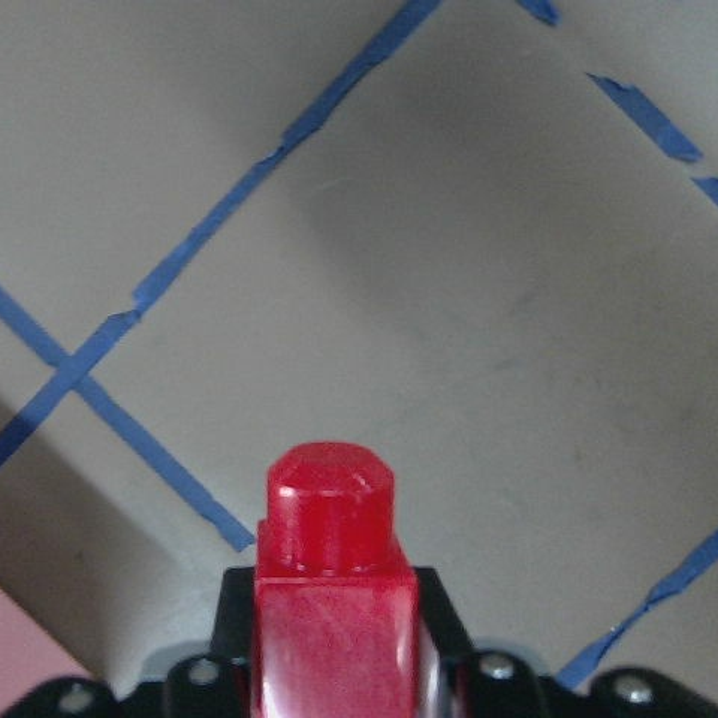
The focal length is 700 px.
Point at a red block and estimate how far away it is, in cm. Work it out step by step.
Pixel: (337, 584)
Opposite edges: (256, 580), (416, 580)
Size in the image = 416 − 256 = 160 px
True size ≈ 3.1 cm
Distance from the camera = focal length × true size / size in the image = 700 × 3.1 / 160 = 13.6 cm
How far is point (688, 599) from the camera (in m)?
0.29
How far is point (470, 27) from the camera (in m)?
0.27
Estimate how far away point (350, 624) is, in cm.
13.1
